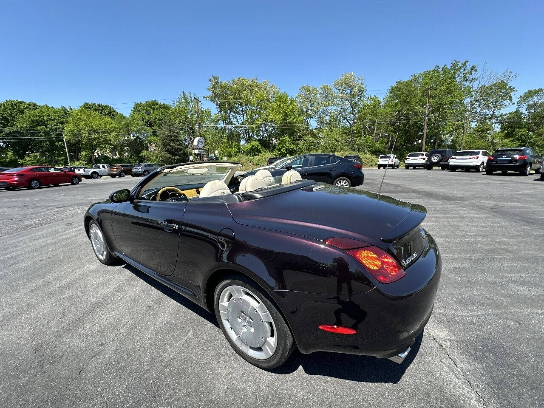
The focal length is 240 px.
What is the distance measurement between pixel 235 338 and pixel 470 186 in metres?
12.1

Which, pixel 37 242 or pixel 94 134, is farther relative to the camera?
pixel 94 134

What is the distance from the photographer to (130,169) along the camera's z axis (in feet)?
102

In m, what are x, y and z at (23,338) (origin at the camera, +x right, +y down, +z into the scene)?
(-2.15, 1.16, 2.09)

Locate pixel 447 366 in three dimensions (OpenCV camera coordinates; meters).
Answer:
(1.20, 1.12, 1.66)

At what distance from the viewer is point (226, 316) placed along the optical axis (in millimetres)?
1856

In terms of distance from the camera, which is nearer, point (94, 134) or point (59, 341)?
point (59, 341)

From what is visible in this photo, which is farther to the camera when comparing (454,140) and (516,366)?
(454,140)

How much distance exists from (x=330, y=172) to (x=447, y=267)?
6.27 meters

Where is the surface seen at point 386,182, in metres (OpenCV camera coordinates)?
(6.20, -1.19, 13.14)

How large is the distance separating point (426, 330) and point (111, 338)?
8.72 feet

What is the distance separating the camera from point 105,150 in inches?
1730

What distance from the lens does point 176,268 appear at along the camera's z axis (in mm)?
2170

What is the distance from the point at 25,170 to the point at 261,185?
19.8 metres

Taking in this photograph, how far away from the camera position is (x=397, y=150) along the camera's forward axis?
47.1m

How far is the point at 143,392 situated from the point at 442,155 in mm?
26686

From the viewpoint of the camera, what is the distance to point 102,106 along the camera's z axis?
204 feet

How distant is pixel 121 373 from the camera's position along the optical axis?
5.63 feet

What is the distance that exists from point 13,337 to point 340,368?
2.77 metres

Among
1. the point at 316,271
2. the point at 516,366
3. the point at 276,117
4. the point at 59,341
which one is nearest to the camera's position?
the point at 316,271

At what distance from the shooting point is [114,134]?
4188 centimetres

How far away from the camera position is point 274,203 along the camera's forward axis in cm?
188

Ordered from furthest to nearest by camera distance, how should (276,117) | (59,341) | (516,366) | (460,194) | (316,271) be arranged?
(276,117) > (460,194) > (59,341) > (516,366) > (316,271)
